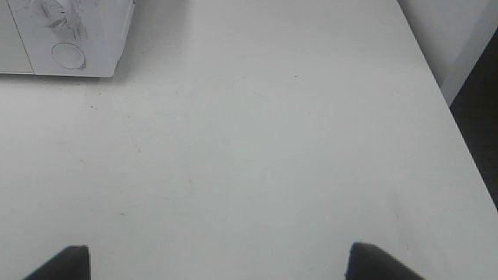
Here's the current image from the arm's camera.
If we moved the large white knob at (53, 10) instead of the camera, which way sideways would it need to go to be horizontally centred in the photo?
Answer:
right
Would the fingertips move past the microwave at (10, 22) with the gripper advancing 80 centimeters? True or false?
Answer:
true
With the gripper not moving, is it right or left that the microwave at (10, 22) must go in the image to align with it?
Answer:
right
